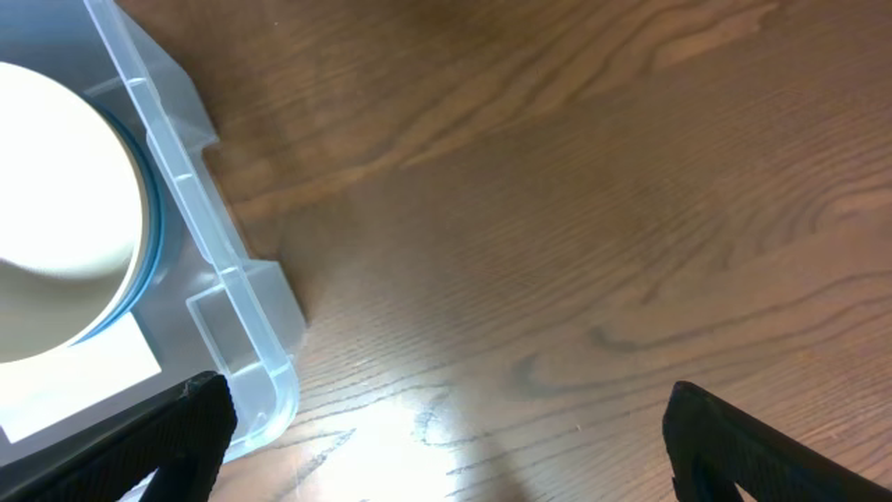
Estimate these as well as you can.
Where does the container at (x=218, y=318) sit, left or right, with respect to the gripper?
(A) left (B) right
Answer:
(A) left
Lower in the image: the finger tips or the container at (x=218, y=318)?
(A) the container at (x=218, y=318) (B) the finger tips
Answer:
(B) the finger tips
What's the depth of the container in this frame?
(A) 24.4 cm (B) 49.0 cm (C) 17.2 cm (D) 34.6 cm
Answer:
(D) 34.6 cm
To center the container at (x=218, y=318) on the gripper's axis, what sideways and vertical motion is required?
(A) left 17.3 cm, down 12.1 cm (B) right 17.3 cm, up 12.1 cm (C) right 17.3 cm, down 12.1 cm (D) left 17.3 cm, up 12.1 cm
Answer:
(A) left 17.3 cm, down 12.1 cm
